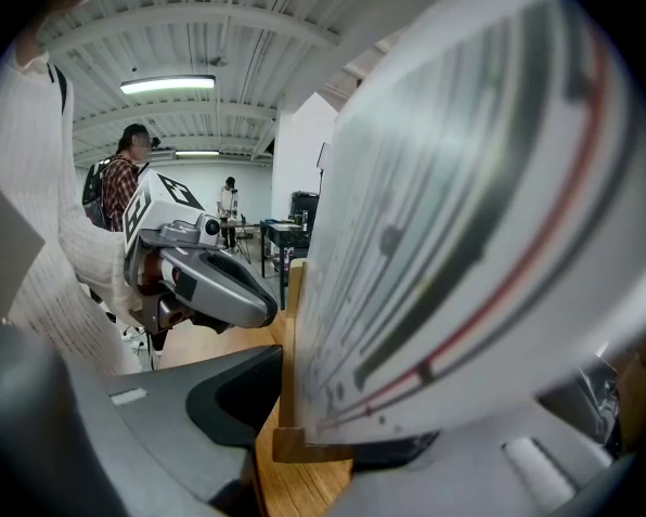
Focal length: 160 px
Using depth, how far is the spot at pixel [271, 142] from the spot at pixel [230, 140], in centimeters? roughly 109.2 centimeters
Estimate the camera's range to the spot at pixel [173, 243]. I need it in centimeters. roughly 11.6 centimeters
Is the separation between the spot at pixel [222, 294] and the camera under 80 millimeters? nope
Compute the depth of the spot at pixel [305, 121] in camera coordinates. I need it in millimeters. roughly 2445 millimeters
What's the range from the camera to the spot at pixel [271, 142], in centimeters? roughly 353.2 centimeters
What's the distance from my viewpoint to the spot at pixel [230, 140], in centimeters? roughly 332.1 centimeters
